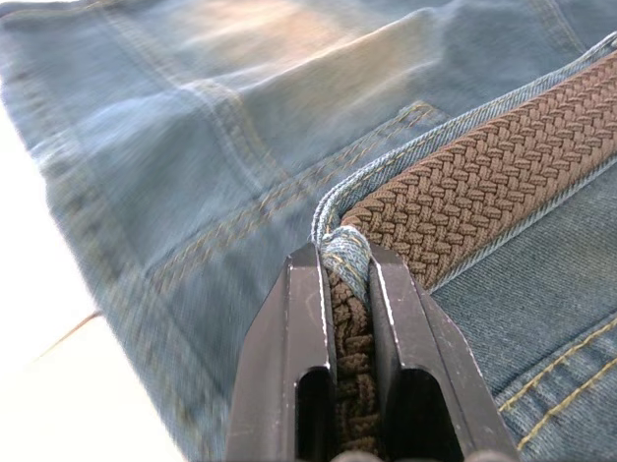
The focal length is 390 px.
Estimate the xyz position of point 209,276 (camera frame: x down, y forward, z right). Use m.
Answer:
(0.015, 0.127, -0.032)

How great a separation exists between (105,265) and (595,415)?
0.507 ft

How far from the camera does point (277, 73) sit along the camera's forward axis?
19.9 cm

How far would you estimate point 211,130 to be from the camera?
0.557 feet

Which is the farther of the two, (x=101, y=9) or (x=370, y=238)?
(x=101, y=9)

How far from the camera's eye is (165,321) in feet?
0.39

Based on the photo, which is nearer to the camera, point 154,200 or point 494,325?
point 494,325

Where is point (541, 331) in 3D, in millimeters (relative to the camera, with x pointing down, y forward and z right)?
(28, 106, 64)

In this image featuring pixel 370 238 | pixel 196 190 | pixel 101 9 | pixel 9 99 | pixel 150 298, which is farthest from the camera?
pixel 101 9

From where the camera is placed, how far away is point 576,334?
106 mm

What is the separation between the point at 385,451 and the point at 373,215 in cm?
5.9

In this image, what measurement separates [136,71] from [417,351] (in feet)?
0.73

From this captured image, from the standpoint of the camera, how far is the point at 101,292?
5.04 inches

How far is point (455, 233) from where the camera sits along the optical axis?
0.11m

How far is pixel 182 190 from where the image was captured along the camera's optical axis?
154 mm

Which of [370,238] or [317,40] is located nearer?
[370,238]

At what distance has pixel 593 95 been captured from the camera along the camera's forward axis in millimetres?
148

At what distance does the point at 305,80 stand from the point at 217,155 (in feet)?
0.21

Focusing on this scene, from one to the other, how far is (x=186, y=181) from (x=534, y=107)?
0.430 feet

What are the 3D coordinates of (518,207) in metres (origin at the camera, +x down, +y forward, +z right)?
(-0.007, 0.115, 0.063)

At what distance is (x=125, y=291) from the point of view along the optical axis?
128 millimetres

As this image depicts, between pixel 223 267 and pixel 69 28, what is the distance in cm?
22.6

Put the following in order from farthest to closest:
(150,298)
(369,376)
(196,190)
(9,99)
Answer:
1. (9,99)
2. (196,190)
3. (150,298)
4. (369,376)
